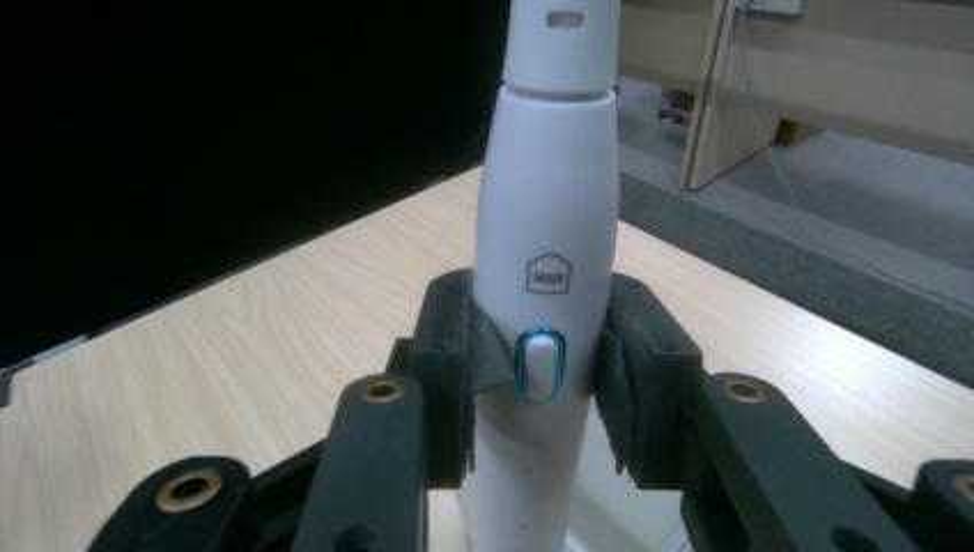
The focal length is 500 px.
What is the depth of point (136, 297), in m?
0.652
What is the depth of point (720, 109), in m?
1.649
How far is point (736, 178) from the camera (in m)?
1.841
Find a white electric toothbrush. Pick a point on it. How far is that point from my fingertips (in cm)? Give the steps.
Where the fingertips would meet: pixel (525, 305), depth: about 11.2 cm
White electric toothbrush: pixel (550, 189), depth: about 7.9 cm
Forward = object depth - fingertip depth = 7.9 - 11.2 = -3.3 cm
Right of the fingertips: about 0.1 cm
Down from the fingertips: about -2.0 cm
Total distance = sqrt(forward^2 + right^2 + down^2) = sqrt((-3.3)^2 + 0.1^2 + (-2.0)^2) = 3.9 cm
